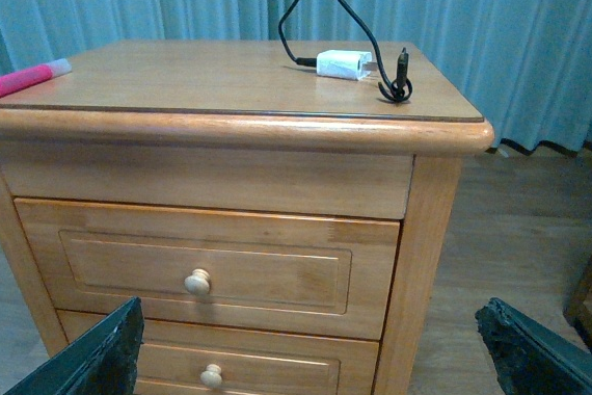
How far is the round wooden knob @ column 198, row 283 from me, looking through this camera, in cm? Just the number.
39.3
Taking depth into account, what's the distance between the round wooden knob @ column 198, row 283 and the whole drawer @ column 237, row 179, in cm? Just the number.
11.2
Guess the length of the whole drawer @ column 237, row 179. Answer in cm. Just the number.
36.7
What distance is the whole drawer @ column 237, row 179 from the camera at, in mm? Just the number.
351
